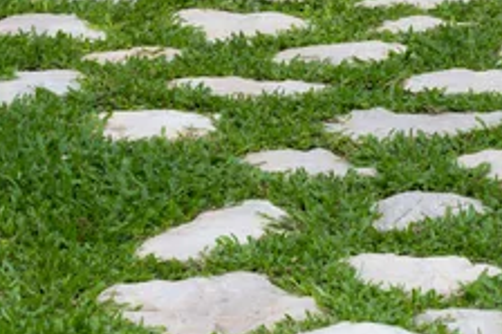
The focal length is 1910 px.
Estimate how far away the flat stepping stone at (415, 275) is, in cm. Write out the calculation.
Edge pixels: (350, 266), (500, 271)
Actual span ≈ 27.2 cm
Apparent span = √((500 - 350)² + (271 - 266)²) = 150 px
Depth = focal length × actual span / apparent span = 1910 × 27.2 / 150 = 346.3 cm
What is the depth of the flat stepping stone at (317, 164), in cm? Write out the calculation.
Edge pixels: (246, 163), (369, 167)
Actual span ≈ 25.5 cm
Apparent span = √((369 - 246)² + (167 - 163)²) = 123 px
Depth = focal length × actual span / apparent span = 1910 × 25.5 / 123 = 396.0 cm
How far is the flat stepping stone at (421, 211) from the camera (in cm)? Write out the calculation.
Edge pixels: (374, 227), (480, 202)
Actual span ≈ 21.2 cm
Apparent span = √((480 - 374)² + (227 - 202)²) = 109 px
Depth = focal length × actual span / apparent span = 1910 × 21.2 / 109 = 371.5 cm
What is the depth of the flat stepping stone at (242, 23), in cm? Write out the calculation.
Edge pixels: (176, 19), (306, 24)
Actual span ≈ 32.7 cm
Apparent span = √((306 - 176)² + (24 - 19)²) = 130 px
Depth = focal length × actual span / apparent span = 1910 × 32.7 / 130 = 480.4 cm
